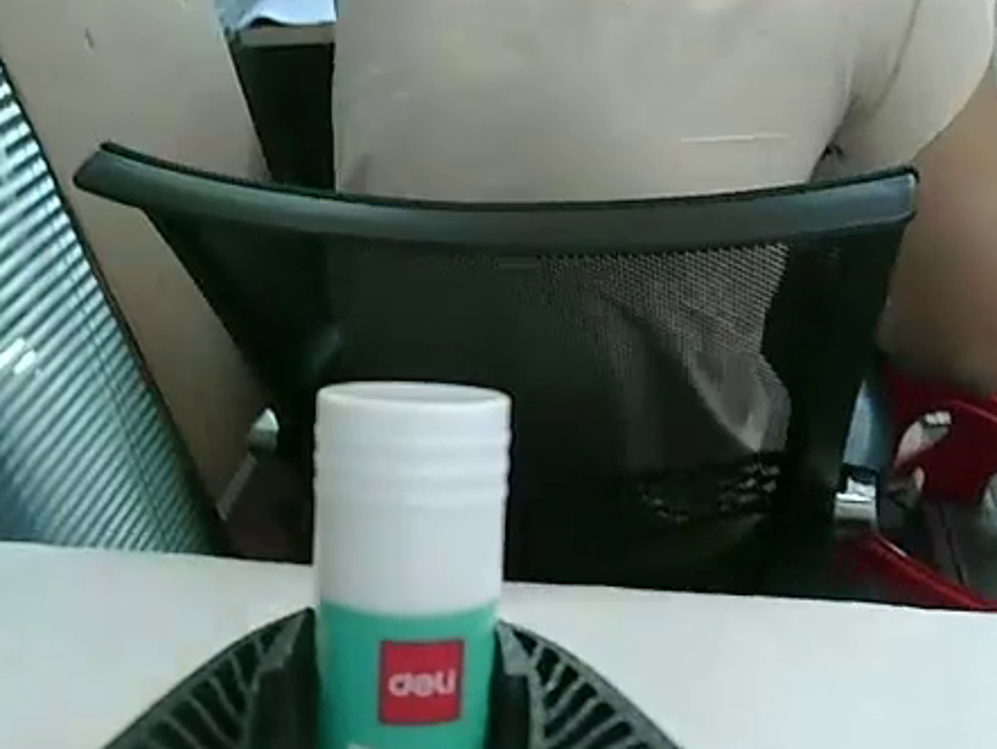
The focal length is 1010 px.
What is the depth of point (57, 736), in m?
0.500
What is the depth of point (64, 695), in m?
0.519
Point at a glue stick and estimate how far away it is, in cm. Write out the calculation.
Position in the image: (411, 479)
Endpoints: (318, 709), (484, 711)
Size in pixels = √((484 - 318)² + (711 - 709)²) = 166 px
Real size ≈ 2.1 cm
Depth = focal length · real size / size in pixels = 1010 · 2.1 / 166 = 12.8 cm
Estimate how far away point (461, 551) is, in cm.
12.7
